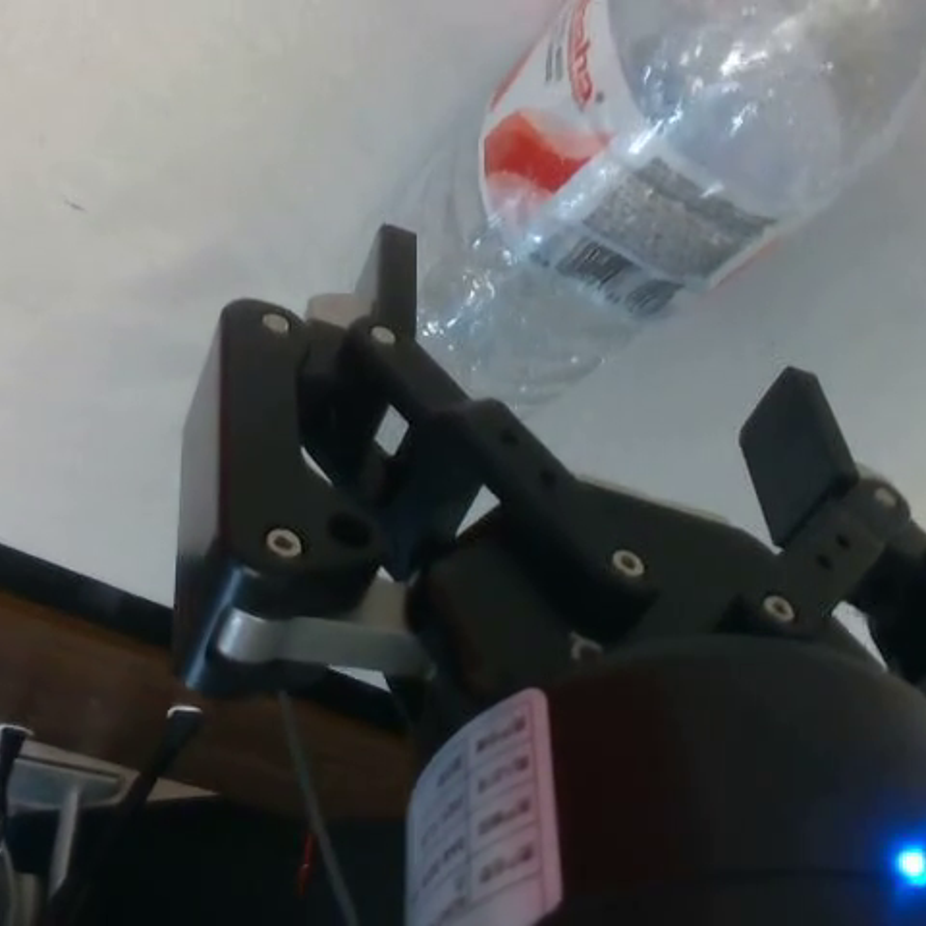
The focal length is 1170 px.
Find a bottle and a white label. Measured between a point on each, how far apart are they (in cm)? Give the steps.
Bottle: pixel (664, 136), depth: about 22.4 cm
White label: pixel (583, 182), depth: about 23.9 cm
Difference in the image plane: about 1.5 cm
Depth difference = 23.9 - 22.4 = 1.5 cm
Total distance = sqrt(difference in the image plane^2 + depth difference^2) = sqrt(1.5^2 + 1.5^2) = 2.1 cm
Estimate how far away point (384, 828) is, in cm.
137.3
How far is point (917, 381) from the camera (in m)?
0.390
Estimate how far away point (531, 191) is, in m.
0.249
